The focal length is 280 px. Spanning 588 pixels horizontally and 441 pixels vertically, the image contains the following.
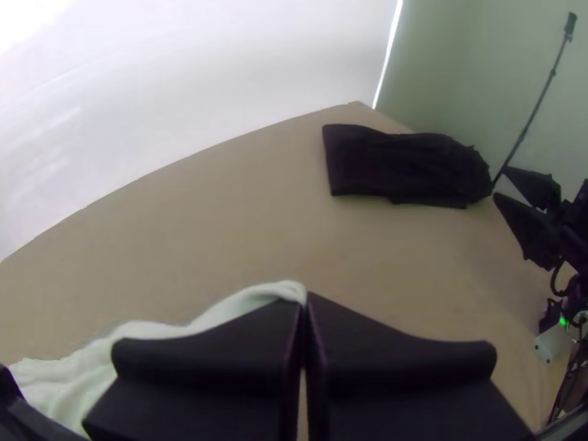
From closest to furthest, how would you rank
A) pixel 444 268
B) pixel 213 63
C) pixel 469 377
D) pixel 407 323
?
1. pixel 469 377
2. pixel 407 323
3. pixel 444 268
4. pixel 213 63

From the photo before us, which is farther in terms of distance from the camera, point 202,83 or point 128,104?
point 202,83

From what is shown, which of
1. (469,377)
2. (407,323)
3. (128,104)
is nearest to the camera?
(469,377)

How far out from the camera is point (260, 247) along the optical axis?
1.236 ft

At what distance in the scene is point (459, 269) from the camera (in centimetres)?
37.9

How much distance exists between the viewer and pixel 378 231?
0.415 metres

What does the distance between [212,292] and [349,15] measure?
2.563 feet

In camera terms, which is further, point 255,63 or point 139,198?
point 255,63

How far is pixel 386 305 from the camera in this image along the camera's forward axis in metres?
0.332

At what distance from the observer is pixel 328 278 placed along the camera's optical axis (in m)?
0.353

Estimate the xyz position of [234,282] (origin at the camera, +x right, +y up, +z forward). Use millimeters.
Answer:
(-73, -76, 337)

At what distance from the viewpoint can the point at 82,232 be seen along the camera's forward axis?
359 millimetres

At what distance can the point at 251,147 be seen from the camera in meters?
0.529

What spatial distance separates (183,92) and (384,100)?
0.795 meters

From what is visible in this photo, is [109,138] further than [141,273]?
Yes

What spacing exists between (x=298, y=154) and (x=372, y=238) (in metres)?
0.221

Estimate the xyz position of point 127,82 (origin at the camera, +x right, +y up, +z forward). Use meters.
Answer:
(-0.313, 0.258, 0.415)

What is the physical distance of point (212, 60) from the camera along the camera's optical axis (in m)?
0.504

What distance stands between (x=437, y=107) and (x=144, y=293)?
1432 mm

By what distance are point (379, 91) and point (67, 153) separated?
104.1 cm

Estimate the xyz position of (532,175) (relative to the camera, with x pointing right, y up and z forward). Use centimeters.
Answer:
(31.9, 6.3, 27.3)

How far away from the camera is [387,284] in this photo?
1.159 feet

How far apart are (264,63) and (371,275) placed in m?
0.530
